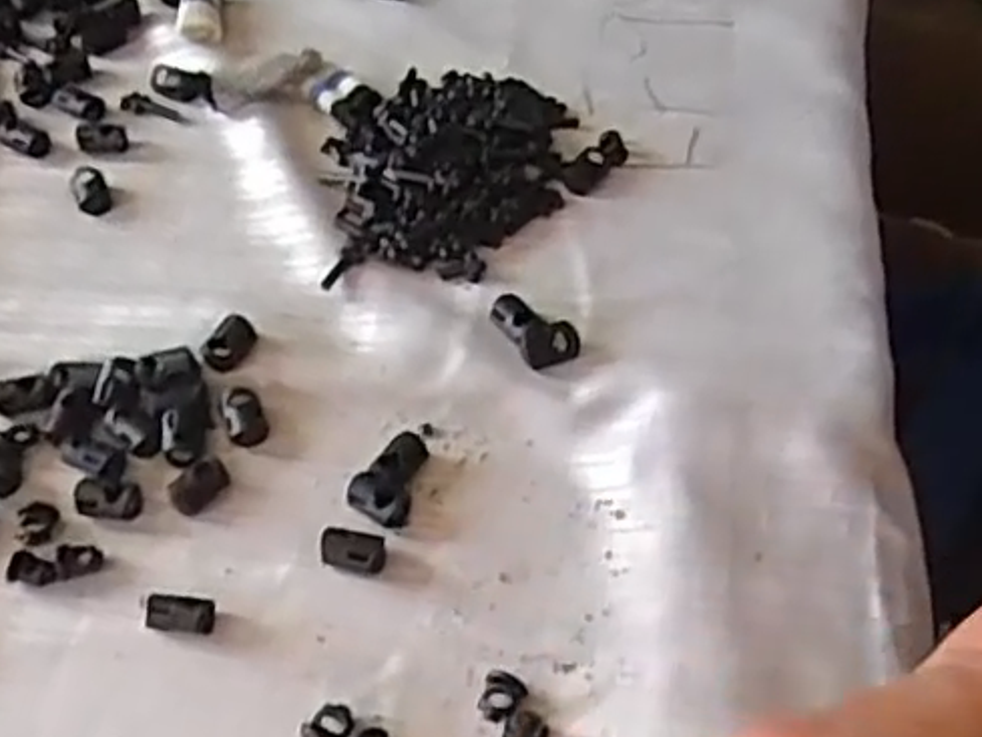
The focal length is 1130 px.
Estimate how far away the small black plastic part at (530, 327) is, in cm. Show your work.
Endpoints: (506, 292), (566, 365)
Real size ≈ 3.3 cm
Size in the image = √((566 - 506)² + (365 - 292)²) = 94 px
Distance = focal length × real size / size in the image = 1130 × 3.3 / 94 = 39.7 cm
